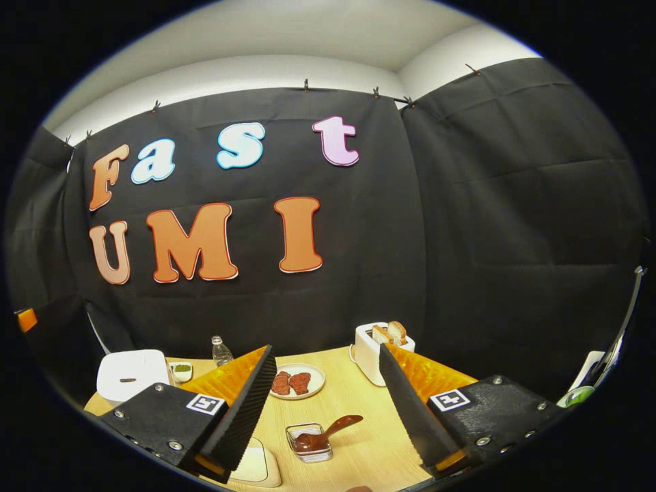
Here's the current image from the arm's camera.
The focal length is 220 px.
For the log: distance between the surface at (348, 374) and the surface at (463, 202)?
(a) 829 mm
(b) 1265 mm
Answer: (a)
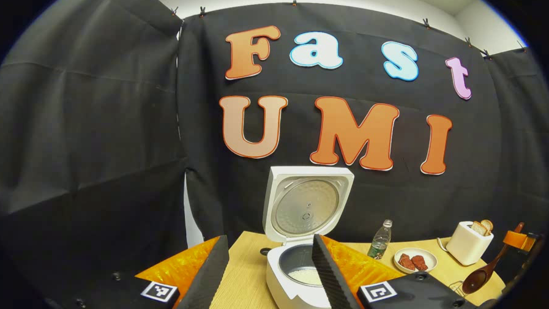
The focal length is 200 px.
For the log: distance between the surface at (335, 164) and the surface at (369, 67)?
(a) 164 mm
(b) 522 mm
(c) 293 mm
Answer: (b)
